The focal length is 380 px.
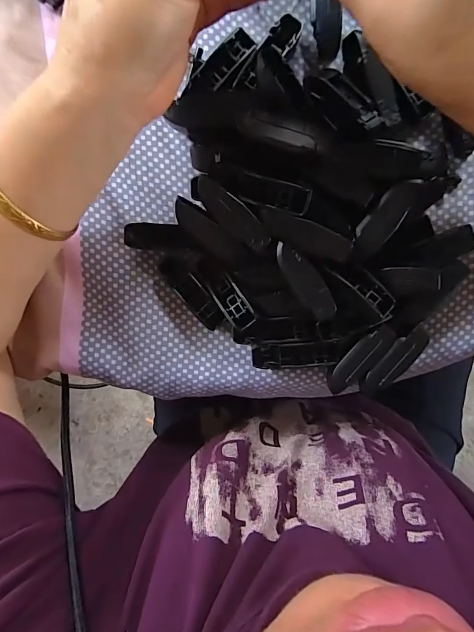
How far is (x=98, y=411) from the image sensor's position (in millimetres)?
1118

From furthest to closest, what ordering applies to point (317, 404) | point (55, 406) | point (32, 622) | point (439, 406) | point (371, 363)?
point (55, 406) → point (439, 406) → point (317, 404) → point (371, 363) → point (32, 622)

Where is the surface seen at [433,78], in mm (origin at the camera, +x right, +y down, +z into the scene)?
(79, -96, 153)

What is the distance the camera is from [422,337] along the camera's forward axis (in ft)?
0.79

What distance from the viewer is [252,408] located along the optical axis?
378 millimetres

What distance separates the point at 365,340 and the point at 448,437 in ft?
1.24

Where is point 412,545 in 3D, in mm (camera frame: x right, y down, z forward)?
(99, 130, 216)

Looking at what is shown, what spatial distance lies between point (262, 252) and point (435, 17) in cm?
12.4

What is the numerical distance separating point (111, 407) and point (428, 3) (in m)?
1.14

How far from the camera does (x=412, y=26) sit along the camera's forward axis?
5.71 inches

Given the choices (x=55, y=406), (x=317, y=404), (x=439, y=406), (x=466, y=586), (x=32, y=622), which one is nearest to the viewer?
(x=32, y=622)

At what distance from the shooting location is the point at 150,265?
25.9 cm

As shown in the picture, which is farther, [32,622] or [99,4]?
[32,622]

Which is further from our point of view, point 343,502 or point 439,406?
point 439,406

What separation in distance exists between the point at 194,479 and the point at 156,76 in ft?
0.78

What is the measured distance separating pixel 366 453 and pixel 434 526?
0.07m

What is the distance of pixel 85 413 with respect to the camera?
3.675ft

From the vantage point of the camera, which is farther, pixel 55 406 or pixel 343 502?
pixel 55 406

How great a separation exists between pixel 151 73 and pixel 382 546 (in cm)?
27.1

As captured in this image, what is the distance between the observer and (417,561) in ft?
0.68

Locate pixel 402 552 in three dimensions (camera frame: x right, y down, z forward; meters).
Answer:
(0.093, 0.133, 0.213)

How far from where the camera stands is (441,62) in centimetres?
14.8

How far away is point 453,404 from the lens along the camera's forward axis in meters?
0.53
